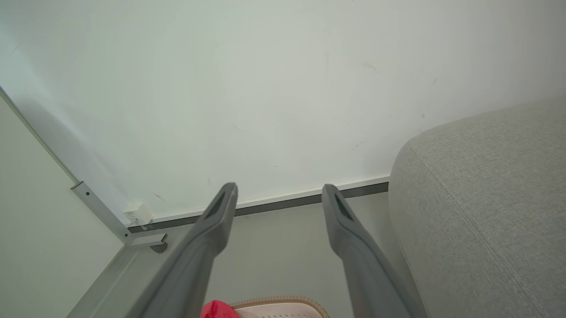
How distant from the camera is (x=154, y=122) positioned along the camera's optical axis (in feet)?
2.398

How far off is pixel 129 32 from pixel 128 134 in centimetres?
34.0

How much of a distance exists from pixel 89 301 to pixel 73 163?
555 millimetres

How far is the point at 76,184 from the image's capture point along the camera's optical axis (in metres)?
0.731

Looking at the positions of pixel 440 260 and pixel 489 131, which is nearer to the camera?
pixel 440 260

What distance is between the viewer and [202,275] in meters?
0.072

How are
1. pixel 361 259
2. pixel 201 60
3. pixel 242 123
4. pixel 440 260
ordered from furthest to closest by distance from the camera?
pixel 242 123, pixel 201 60, pixel 440 260, pixel 361 259

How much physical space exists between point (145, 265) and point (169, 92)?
2.236 ft

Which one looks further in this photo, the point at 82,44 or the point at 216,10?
the point at 82,44

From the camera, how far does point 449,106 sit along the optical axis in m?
0.587

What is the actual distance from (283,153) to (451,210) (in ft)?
1.723

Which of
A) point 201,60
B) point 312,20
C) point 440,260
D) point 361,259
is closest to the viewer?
point 361,259

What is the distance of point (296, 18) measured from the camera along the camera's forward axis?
1.715 ft

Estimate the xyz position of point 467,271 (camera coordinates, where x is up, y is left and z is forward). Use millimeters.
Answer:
(-106, -205, 230)

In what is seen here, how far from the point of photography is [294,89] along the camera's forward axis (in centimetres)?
61.7

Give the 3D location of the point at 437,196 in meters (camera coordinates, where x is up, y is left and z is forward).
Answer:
(-0.030, -0.220, 0.301)

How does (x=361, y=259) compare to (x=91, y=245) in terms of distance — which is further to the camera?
(x=91, y=245)

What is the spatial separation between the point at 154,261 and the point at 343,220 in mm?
992

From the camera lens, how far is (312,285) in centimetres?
58.1

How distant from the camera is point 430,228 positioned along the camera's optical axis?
30.2cm

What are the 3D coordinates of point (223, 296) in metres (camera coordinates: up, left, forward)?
(-0.358, 0.175, 0.636)

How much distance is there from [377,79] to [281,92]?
0.261 meters

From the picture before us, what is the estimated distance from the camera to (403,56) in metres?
0.536
